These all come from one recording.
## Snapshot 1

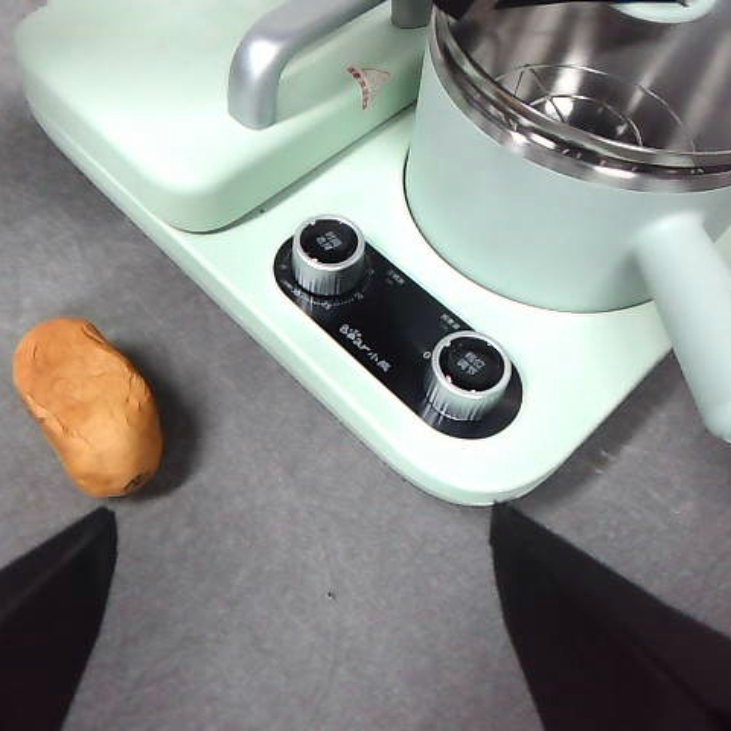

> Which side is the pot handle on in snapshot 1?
right
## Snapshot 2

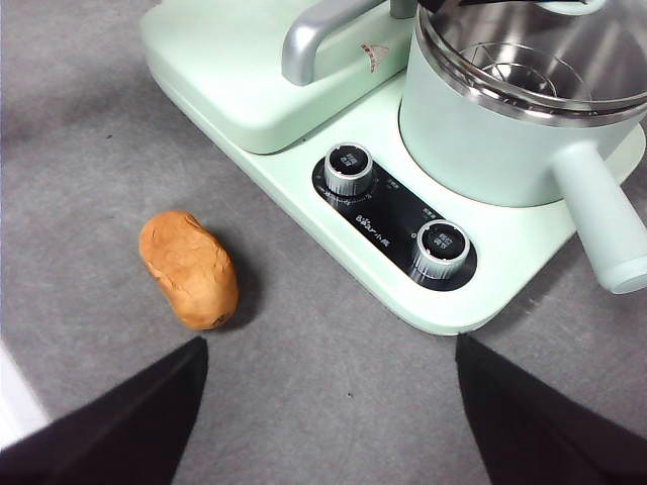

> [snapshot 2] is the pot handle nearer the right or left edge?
right
